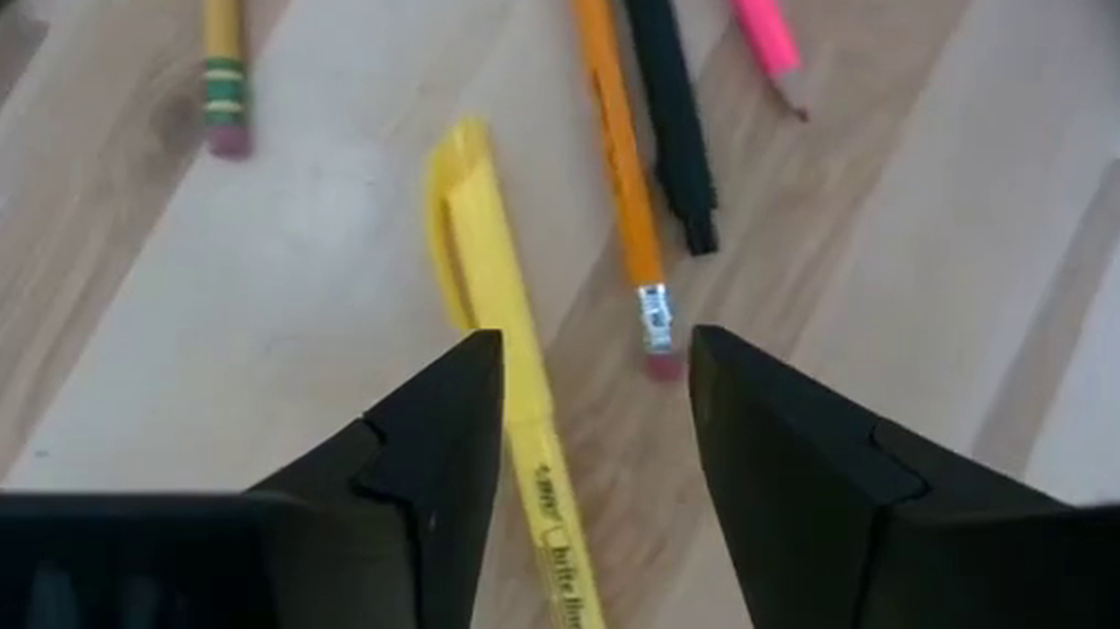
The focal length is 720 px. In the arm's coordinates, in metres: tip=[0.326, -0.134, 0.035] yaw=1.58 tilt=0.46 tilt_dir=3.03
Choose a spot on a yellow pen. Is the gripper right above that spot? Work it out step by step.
Yellow pen: pixel (526, 374)
Going straight down, the gripper lands at: (571, 350)
Gap right in the image ≈ -0.010 m
Gap up in the image ≈ -0.004 m
Image right, in the arm's axes = (cos(yaw), sin(yaw)) = (cos(1.58), sin(1.58)) = (-0.009, 1.000)
Image up, in the arm's axes = (-sin(yaw), cos(yaw)) = (-1.000, -0.009)
Move = gap right × image right + gap up × image up = -0.010 × (-0.009, 1.000) + (-0.004) × (-1.000, -0.009) = (0.004, -0.010) m
Target = tip + move = (0.326, -0.134) + (0.004, -0.010) = (0.330, -0.144) m
Distance to move = √(0.004² + (-0.010)²) = 0.011 m
Lined up (within 0.02 m)? 0.011 < 0.02, so yes
